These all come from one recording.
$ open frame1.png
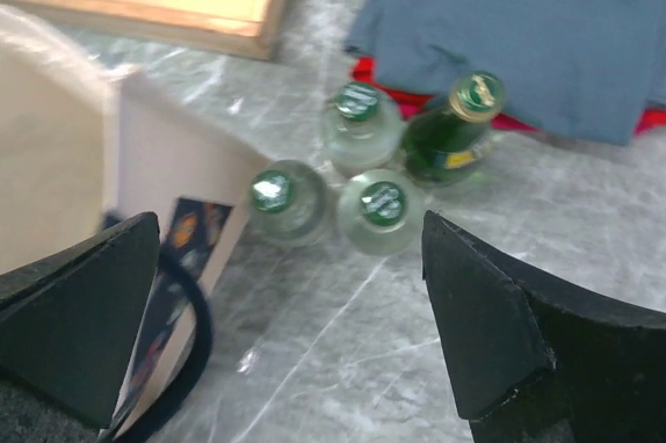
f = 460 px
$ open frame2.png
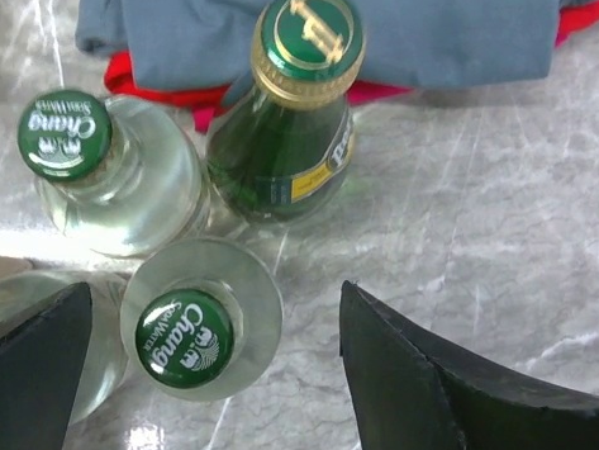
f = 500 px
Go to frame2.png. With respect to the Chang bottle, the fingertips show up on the right side of the frame.
